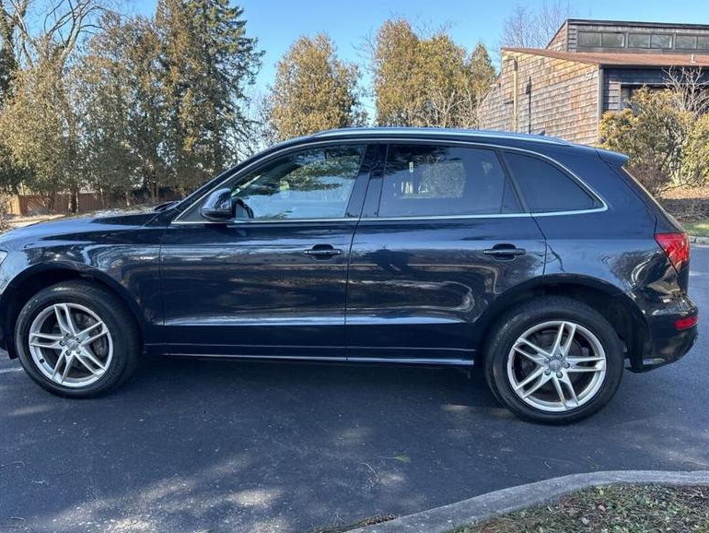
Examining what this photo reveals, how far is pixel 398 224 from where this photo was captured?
359 centimetres

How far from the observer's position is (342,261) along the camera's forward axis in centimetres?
356

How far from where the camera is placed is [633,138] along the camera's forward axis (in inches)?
642

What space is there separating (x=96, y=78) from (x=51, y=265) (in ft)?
60.0

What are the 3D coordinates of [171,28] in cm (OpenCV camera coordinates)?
(-730, -949, 2246)

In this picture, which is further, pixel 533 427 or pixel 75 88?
pixel 75 88

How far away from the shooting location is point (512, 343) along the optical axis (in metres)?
3.58

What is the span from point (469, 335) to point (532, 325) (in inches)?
15.3

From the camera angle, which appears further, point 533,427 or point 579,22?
point 579,22

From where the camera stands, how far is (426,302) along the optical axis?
359cm

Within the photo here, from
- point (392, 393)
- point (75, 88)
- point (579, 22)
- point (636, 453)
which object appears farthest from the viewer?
point (579, 22)

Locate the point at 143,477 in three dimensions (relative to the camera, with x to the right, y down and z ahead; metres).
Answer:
(-1.12, 1.11, 2.94)

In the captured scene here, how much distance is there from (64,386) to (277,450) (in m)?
1.68

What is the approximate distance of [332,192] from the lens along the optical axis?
377 centimetres

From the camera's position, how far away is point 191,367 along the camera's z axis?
452cm

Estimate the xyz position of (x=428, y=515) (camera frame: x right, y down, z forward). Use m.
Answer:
(0.32, 1.09, 2.49)

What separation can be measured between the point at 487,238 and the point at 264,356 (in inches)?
64.4

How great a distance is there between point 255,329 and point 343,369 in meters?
1.11

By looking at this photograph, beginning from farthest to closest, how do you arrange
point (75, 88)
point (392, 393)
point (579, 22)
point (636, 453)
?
point (579, 22) → point (75, 88) → point (392, 393) → point (636, 453)

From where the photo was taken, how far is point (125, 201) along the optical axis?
72.9 feet

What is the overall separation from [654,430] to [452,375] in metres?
1.42

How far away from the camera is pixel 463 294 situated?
140 inches
